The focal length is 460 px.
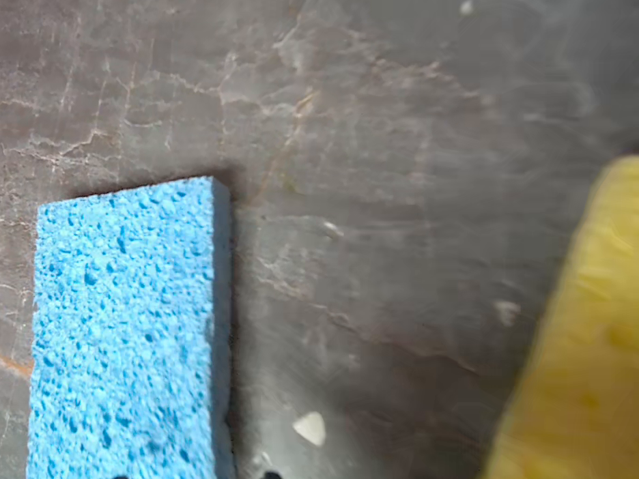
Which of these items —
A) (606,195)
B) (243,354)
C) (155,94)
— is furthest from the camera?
(155,94)

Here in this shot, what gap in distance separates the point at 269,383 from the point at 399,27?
0.358ft

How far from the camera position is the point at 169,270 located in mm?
141

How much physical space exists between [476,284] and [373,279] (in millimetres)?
25

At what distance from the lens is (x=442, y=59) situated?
0.15 metres

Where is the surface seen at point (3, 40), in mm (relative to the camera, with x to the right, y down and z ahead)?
(-154, -93, 195)

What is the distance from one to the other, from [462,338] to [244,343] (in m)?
0.06

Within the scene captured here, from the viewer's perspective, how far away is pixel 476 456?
0.13 meters

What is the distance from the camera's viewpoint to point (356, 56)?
6.04 inches

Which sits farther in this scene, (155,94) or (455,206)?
(155,94)

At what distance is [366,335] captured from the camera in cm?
14.1

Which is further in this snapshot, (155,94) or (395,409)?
(155,94)

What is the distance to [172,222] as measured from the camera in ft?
0.47

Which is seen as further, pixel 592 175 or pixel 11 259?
pixel 11 259

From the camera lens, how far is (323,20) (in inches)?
6.20

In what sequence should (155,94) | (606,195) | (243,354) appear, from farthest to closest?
(155,94) → (243,354) → (606,195)

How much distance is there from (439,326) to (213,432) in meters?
0.07

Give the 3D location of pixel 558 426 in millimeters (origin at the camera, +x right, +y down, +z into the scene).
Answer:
(48, 38, 117)

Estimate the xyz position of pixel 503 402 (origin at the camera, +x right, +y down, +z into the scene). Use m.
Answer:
(0.043, 0.038, 0.132)

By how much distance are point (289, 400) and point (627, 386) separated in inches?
3.03

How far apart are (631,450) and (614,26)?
0.09 meters

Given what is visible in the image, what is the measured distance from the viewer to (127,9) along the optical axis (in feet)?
0.58

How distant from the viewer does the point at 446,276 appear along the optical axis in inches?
5.48
